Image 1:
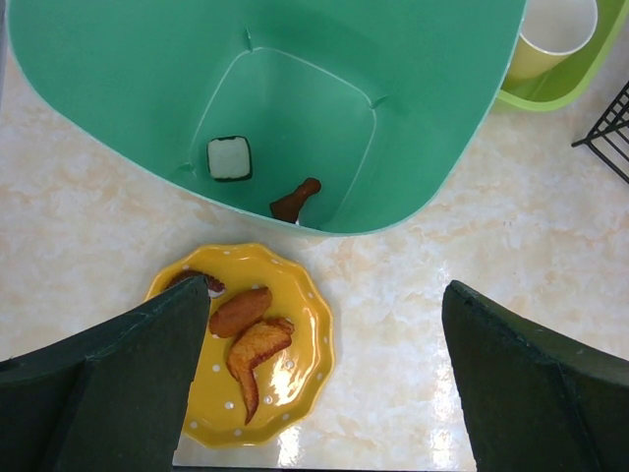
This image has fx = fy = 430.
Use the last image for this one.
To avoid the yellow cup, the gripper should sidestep left.
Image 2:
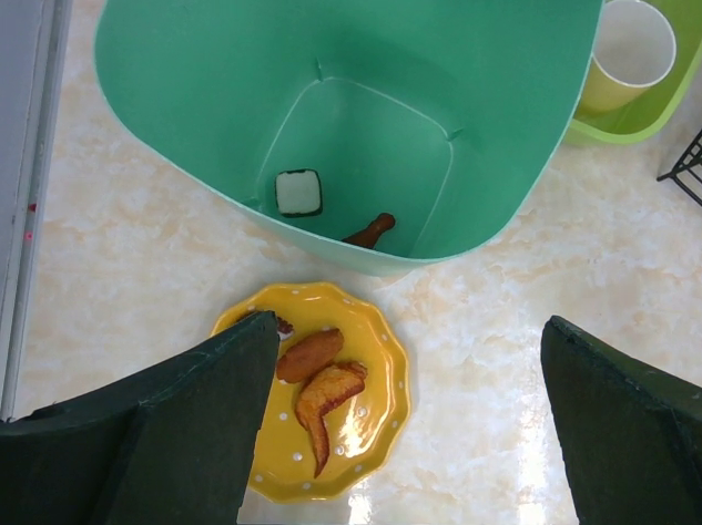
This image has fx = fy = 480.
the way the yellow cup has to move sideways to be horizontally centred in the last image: left.
